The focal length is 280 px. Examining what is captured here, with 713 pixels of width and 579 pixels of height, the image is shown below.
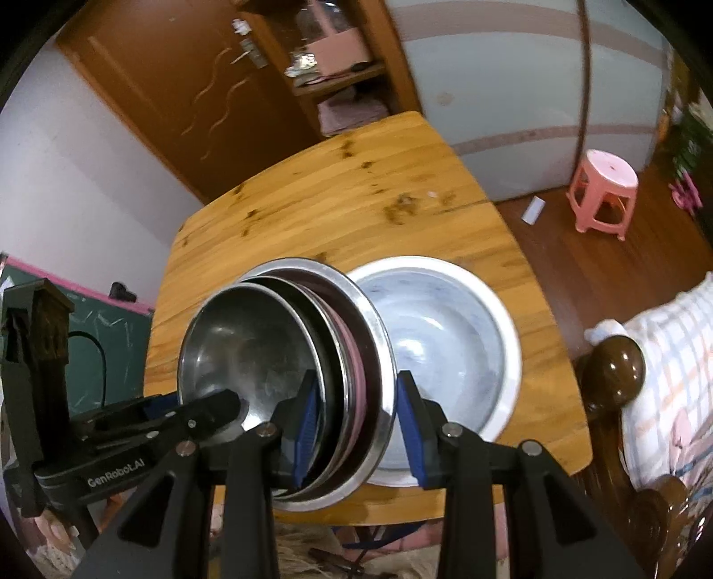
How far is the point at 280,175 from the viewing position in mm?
510

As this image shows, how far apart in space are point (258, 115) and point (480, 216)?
1378 mm

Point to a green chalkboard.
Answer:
(103, 338)

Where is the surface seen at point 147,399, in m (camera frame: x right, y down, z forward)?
(-0.152, 0.067, 0.145)

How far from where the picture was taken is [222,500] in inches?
10.10

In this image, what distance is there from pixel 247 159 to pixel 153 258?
77.1 cm

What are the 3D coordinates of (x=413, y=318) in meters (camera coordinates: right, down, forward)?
(0.053, 0.011, 0.258)

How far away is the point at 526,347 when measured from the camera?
22.2 cm

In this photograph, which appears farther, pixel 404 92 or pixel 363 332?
pixel 404 92

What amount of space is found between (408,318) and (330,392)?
165mm

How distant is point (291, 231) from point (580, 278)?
1054 mm

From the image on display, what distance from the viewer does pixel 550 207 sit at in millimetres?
962

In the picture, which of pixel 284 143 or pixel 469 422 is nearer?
pixel 469 422

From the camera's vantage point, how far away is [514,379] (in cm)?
19.8

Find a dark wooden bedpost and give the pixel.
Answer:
[616, 369]

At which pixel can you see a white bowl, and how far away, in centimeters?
(445, 338), 24.0 centimeters

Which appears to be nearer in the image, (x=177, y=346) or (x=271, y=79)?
(x=177, y=346)

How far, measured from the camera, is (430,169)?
36.1 centimetres

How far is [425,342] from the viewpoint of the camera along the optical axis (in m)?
0.248

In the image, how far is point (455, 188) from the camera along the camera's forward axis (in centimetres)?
33.0

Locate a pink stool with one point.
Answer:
(601, 187)
